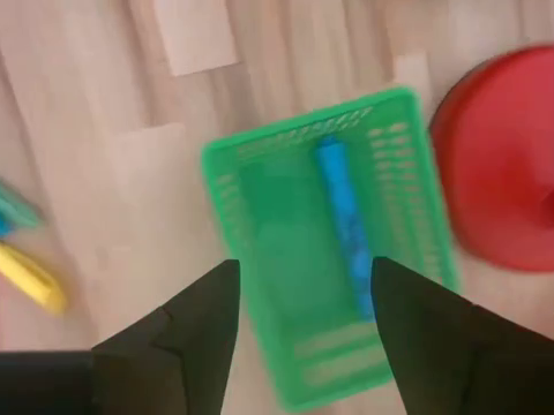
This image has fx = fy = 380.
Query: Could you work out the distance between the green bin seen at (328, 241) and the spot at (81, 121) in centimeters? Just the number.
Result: 17.2
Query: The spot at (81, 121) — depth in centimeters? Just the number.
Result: 22.5
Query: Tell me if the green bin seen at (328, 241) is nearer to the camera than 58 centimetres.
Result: Yep.
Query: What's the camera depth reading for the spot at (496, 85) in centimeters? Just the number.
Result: 22.6
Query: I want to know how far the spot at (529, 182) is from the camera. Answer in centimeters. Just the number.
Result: 23.5
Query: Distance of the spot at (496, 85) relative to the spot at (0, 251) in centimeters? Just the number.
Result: 31.7
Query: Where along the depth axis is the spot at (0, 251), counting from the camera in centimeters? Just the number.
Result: 22.2
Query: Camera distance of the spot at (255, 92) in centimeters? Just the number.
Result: 23.5
